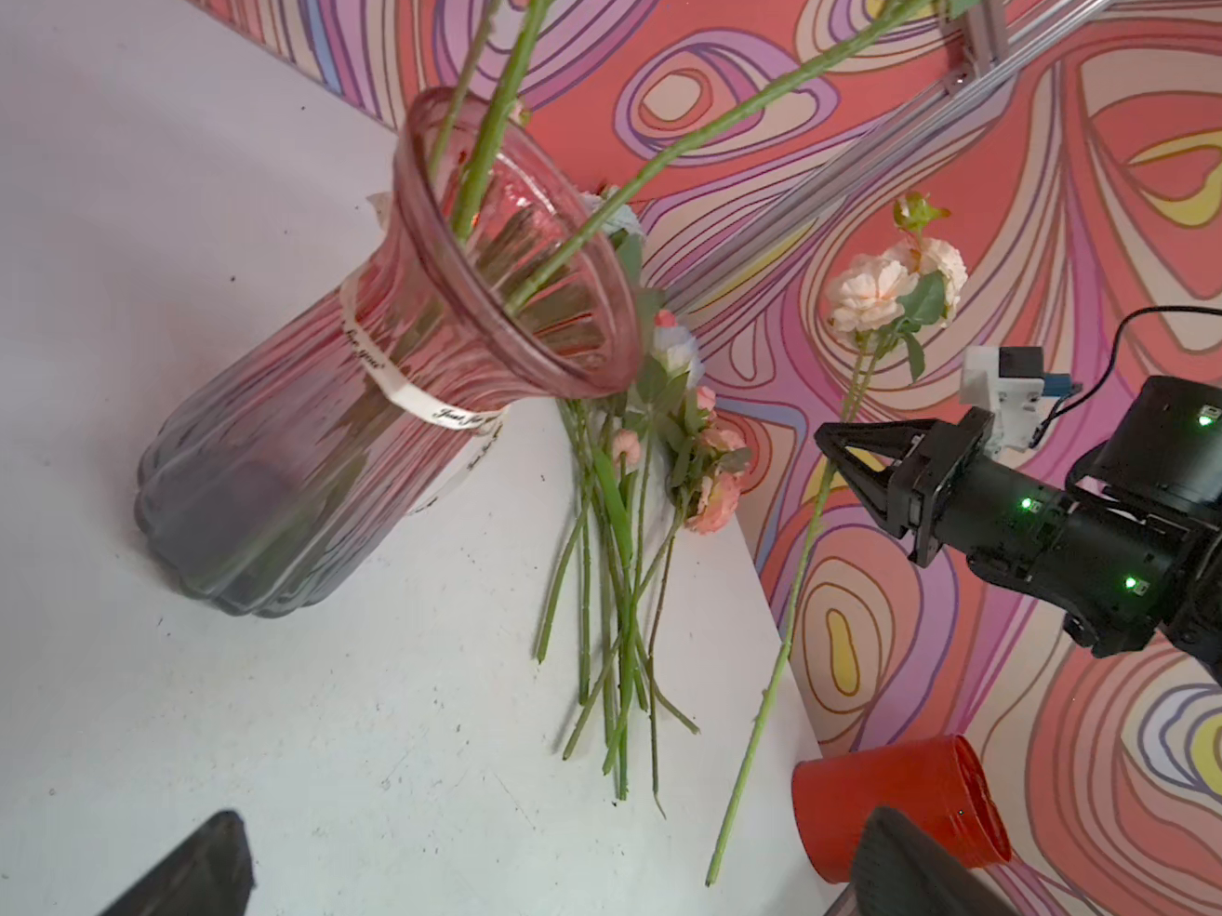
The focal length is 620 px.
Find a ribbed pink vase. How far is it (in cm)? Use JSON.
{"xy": [284, 470], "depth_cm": 22.7}
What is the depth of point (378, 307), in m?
0.19
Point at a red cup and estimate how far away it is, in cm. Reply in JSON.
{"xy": [929, 779], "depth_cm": 54.3}
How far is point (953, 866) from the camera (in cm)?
7.8
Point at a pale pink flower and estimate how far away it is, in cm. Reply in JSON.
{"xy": [718, 509], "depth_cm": 66.0}
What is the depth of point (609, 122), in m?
0.67
